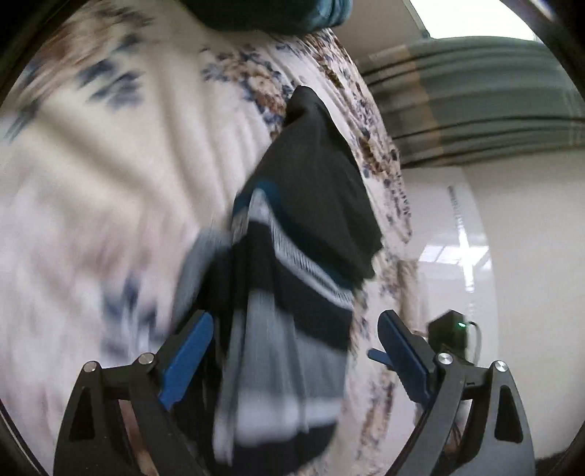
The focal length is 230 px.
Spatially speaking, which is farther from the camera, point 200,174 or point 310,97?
point 310,97

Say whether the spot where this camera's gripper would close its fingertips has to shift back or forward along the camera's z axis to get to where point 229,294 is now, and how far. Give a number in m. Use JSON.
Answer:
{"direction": "forward", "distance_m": 0.035}

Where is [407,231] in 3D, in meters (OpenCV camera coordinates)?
(0.486, -0.068, 0.869)

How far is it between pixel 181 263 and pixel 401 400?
3.098ft

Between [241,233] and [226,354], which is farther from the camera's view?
[241,233]

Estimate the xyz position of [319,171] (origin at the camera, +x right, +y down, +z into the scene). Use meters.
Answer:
(0.034, -0.102, 0.289)

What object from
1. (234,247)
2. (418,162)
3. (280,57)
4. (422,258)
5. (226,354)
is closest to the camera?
(226,354)

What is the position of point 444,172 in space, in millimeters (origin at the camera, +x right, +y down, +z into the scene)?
(957, -475, 1129)

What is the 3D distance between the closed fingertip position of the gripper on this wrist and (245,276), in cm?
5.7

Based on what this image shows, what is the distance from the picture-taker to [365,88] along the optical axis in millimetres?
760

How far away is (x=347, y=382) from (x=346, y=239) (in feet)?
0.827

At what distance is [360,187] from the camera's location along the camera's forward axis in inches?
16.09

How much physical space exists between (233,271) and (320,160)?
0.208m

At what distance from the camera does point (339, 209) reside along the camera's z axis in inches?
12.56

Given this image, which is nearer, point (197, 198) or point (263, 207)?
point (197, 198)

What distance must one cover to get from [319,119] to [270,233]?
230mm

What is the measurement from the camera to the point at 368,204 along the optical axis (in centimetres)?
42.1

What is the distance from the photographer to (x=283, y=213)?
22.4 centimetres

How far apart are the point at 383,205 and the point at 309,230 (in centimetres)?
43.6

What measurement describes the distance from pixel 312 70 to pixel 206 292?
48.3 centimetres

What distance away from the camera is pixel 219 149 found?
0.609 ft

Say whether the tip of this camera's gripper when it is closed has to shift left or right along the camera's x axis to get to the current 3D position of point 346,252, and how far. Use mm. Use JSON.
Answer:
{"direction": "right", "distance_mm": 73}

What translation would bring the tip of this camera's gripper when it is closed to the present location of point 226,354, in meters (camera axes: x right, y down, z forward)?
(-0.050, 0.046, 0.019)

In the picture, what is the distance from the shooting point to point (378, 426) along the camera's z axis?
0.467 m

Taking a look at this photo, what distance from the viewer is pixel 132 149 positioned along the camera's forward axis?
11.6cm

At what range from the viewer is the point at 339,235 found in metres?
0.302

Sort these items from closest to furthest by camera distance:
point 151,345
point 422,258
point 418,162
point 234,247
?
point 151,345, point 234,247, point 422,258, point 418,162
